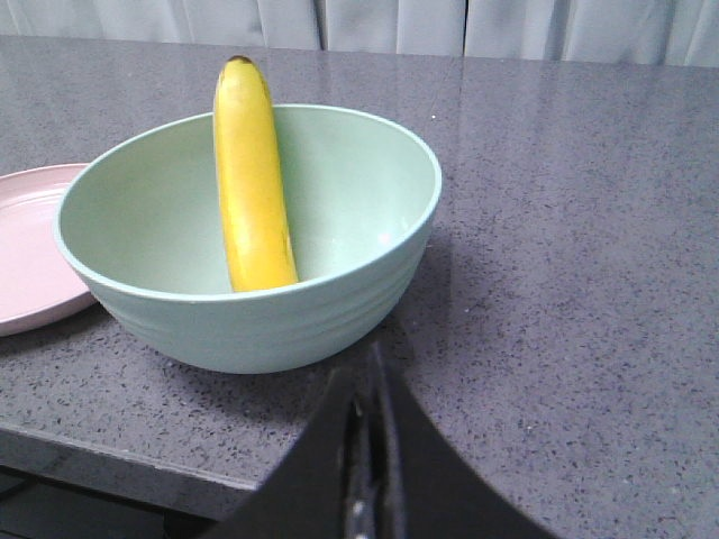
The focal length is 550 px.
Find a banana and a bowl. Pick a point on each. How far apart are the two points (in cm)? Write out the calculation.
Banana: pixel (258, 246), depth ~ 32.3 cm
Bowl: pixel (138, 230), depth ~ 34.0 cm
Difference across the image ~ 7.7 cm
Depth difference = 34.0 - 32.3 = 1.7 cm
Straight-line distance = sqrt(difference across the image**2 + depth difference**2) = sqrt(7.7**2 + 1.7**2) = 7.9 cm
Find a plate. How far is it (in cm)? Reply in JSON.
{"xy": [41, 289], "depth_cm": 37.8}
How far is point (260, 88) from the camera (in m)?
0.352
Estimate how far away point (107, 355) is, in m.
0.331
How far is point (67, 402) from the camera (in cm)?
30.5
